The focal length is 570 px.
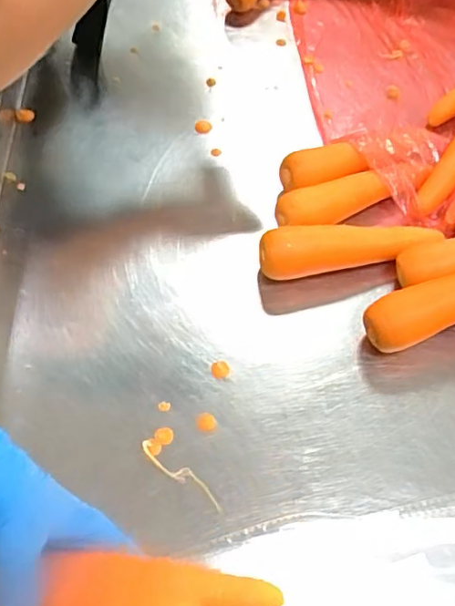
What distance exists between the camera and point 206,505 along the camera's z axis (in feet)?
1.236

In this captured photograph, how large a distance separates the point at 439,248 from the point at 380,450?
176mm

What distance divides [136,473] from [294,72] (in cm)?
48.9

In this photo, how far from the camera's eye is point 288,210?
0.481 m

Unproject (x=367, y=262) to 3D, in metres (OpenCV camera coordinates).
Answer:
(0.119, -0.034, 0.479)

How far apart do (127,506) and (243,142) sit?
408 millimetres

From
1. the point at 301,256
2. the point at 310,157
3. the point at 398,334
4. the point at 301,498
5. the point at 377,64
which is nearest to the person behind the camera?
the point at 301,498

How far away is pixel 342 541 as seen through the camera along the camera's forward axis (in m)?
0.351

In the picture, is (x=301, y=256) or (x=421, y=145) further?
(x=421, y=145)

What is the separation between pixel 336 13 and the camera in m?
0.724

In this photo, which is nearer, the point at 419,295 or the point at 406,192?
the point at 419,295

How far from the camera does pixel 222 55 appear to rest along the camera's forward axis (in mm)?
669

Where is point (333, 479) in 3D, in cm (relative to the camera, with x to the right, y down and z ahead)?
(7.4, 12.4, 38.8)

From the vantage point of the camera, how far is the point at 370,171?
524mm

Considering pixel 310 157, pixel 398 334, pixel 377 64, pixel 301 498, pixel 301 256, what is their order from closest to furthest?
pixel 301 498, pixel 398 334, pixel 301 256, pixel 310 157, pixel 377 64

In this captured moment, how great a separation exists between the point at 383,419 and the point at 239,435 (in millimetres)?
109

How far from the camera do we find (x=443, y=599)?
33.2 centimetres

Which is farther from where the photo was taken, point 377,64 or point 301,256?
point 377,64

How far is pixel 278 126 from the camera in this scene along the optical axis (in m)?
0.619

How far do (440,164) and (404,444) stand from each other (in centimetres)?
28.3

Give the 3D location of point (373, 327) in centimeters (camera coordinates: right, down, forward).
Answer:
(11.4, 1.9, 43.4)

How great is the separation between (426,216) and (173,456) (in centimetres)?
32.0

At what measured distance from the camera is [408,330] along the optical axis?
42.2 centimetres
